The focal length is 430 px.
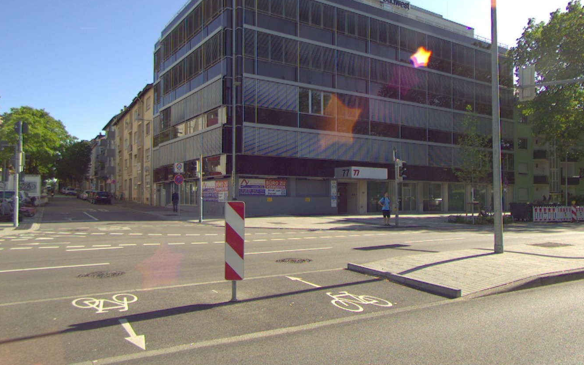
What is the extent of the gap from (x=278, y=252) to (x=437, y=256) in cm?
352

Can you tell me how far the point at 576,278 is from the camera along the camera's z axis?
25.4 ft

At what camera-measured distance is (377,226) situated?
20274 mm

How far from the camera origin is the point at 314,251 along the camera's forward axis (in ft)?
34.1

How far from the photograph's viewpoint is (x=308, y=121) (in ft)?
108

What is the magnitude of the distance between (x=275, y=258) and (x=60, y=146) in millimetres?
61504

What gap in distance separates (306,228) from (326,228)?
2.74ft

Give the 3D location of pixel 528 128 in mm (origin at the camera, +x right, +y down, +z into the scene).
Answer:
(27195, -6020, 51634)

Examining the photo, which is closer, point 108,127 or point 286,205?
point 286,205

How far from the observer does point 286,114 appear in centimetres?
3191

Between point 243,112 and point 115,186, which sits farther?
point 115,186

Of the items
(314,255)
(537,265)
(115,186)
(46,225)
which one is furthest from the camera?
(115,186)

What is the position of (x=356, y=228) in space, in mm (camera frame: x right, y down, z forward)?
(2712, 1866, 18368)

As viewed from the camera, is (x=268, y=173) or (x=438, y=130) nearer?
(x=268, y=173)

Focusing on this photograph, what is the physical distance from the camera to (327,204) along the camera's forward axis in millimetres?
34423

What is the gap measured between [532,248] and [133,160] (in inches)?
1961

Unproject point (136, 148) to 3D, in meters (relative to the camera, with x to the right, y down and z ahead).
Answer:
(-18.73, -4.00, 51.33)

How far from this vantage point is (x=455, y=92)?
4329cm

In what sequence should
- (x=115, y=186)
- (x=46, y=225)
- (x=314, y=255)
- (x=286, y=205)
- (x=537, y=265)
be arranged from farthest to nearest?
(x=115, y=186), (x=286, y=205), (x=46, y=225), (x=314, y=255), (x=537, y=265)

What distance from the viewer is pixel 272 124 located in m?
30.9

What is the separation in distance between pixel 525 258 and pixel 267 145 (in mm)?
23280

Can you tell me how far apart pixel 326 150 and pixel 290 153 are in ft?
10.7

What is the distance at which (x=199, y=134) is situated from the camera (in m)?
32.6
